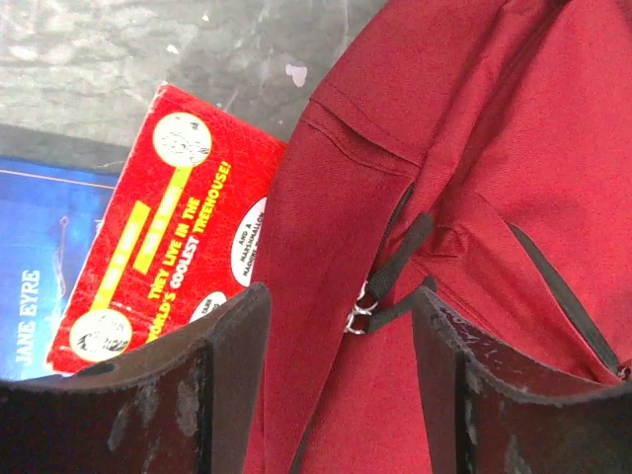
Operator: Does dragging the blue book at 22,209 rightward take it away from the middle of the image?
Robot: no
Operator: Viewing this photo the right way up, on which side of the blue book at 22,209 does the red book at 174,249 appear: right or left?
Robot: right
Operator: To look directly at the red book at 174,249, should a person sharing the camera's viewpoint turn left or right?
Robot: left
